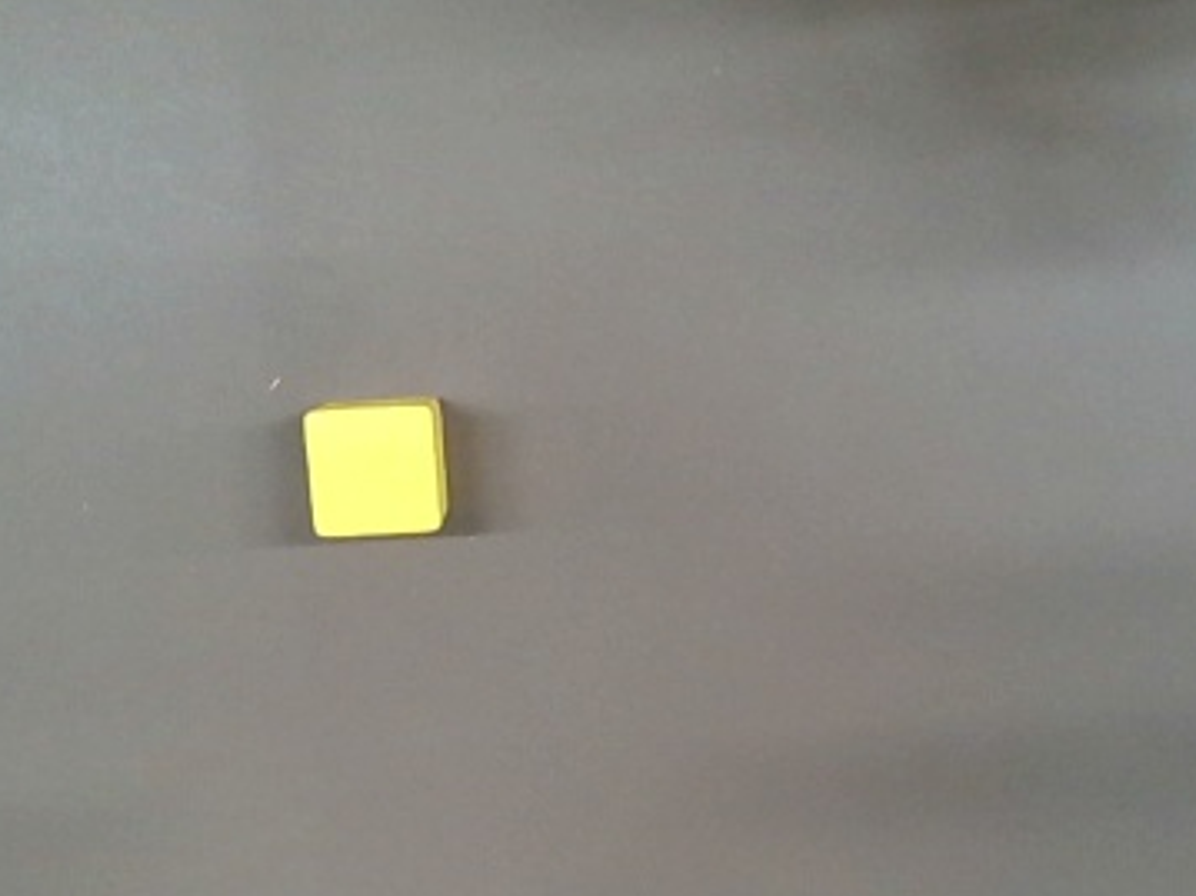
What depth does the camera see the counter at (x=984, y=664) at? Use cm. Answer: 57.3cm
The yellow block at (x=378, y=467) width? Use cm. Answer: 5.4cm
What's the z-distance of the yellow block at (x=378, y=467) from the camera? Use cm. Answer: 49.9cm
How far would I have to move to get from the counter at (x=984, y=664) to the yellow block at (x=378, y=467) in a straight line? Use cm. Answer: 28.1cm
